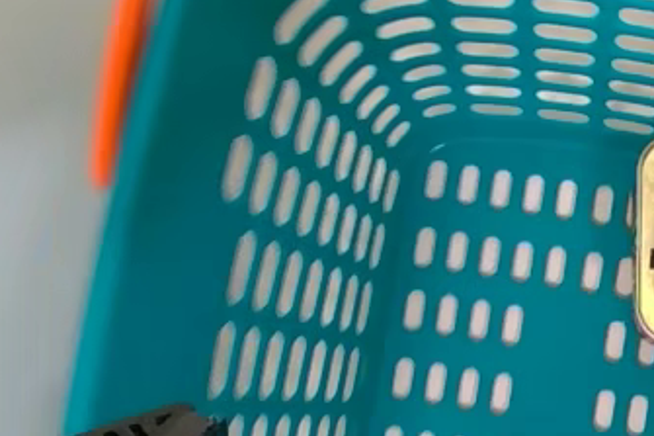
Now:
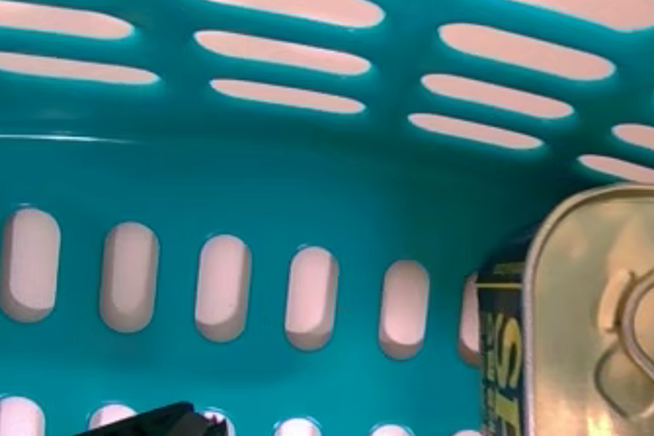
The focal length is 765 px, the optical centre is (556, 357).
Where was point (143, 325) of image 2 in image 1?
[503, 208]
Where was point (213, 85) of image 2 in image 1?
[538, 113]
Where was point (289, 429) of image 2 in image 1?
[553, 252]
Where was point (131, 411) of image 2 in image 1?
[496, 241]
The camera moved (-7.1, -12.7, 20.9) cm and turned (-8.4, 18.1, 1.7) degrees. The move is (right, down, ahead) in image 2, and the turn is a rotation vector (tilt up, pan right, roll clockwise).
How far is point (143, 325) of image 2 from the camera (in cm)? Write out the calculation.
In image 1: (503, 208)
Lens distortion: small
Corrected for the turn = (503, 208) rotated by (8.4, -18.1, -1.7) degrees = (230, 75)
Disparity in y = 75 - 325 = -250 px
Pixels from centre = 75 - 357 = -282 px
Depth = (focal length * move down - pixels from centre * move ahead) / disparity = (765 * (-12.7) - (-282) * 20.9) / (-250) = (-9715.5 - (-5893.8)) / (-250) = -3821.7 / (-250) = 15.3 cm
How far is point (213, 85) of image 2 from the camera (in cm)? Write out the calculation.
In image 1: (538, 113)
Lens distortion: small
Corrected for the turn = (538, 113) rotated by (8.4, -18.1, -1.7) degrees = (266, -35)
Disparity in y = -35 - 85 = -120 px
Pixels from centre = -35 - 357 = -392 px
Depth = (focal length * move down - pixels from centre * move ahead) / disparity = (765 * (-12.7) - (-392) * 20.9) / (-120) = (-9715.5 - (-8192.8)) / (-120) = -1522.7 / (-120) = 12.7 cm
